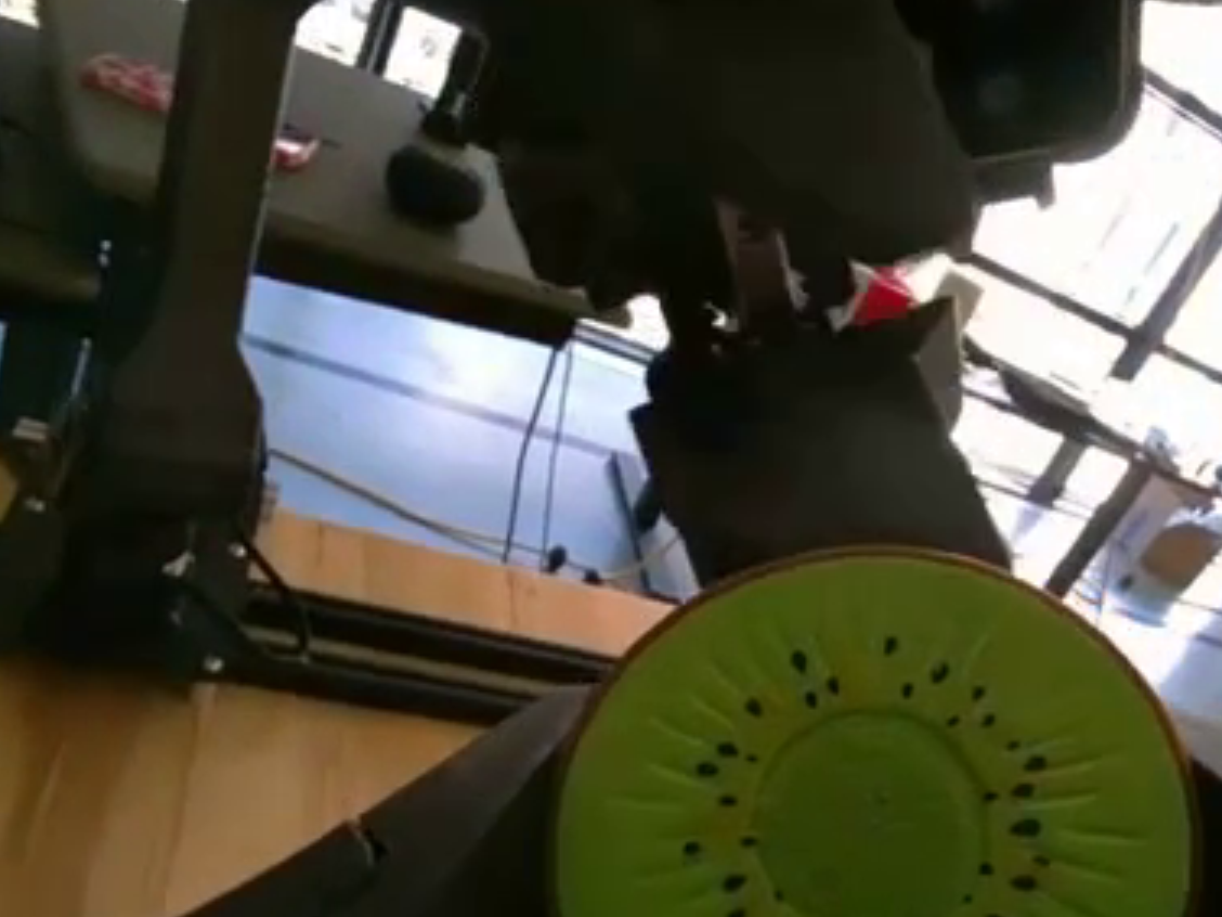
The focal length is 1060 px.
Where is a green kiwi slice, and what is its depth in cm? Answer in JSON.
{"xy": [872, 866], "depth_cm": 7.7}
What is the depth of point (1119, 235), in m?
4.394
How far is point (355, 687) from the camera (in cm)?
61.1
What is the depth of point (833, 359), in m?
0.174
